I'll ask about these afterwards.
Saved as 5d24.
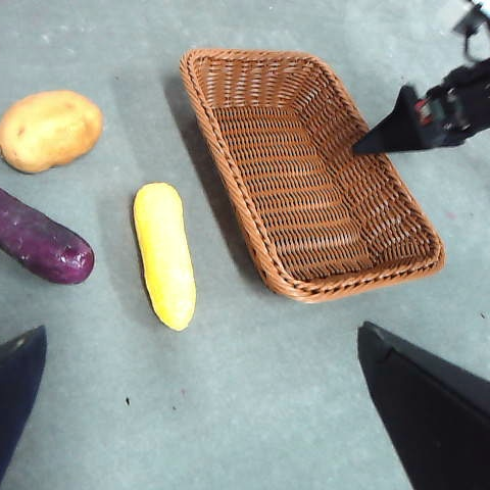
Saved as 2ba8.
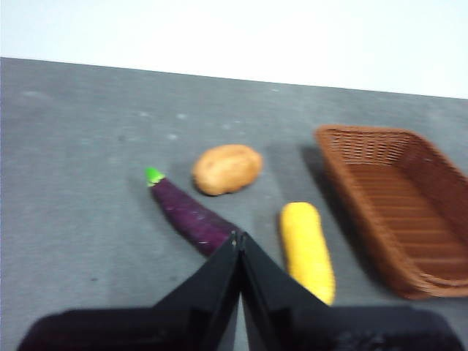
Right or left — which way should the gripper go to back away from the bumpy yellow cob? left
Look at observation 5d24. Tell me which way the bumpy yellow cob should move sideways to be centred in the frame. right
